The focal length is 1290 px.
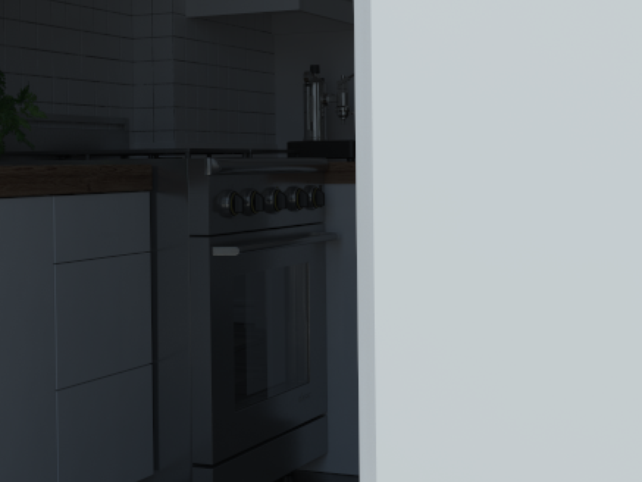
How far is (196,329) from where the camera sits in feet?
9.97

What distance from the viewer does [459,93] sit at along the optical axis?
0.44 m

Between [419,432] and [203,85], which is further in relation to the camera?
[203,85]

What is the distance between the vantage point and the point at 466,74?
0.43 m

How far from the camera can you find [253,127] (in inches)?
173

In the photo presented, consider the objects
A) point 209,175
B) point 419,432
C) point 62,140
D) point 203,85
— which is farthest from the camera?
point 203,85

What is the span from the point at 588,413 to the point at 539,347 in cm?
3

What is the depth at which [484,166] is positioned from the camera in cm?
43

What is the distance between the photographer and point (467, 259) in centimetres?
44

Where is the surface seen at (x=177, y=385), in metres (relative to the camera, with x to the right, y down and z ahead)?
(-0.34, 0.34, 3.07)

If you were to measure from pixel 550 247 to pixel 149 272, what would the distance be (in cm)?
267

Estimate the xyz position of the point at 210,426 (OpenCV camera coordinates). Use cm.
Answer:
(-26, 43, 304)

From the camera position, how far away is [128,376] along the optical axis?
117 inches

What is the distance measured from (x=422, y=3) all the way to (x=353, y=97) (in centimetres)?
402

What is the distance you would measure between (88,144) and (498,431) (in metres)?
3.34

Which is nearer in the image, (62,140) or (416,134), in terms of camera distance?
(416,134)

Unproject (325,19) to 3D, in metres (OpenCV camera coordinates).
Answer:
(0.01, -0.76, 4.44)

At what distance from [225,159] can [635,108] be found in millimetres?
2665

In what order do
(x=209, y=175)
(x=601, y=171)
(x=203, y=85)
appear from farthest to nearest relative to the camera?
(x=203, y=85), (x=209, y=175), (x=601, y=171)

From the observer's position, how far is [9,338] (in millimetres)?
2554

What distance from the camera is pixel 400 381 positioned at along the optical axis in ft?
1.48

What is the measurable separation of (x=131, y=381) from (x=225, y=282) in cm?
32

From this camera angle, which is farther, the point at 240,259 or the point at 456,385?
the point at 240,259
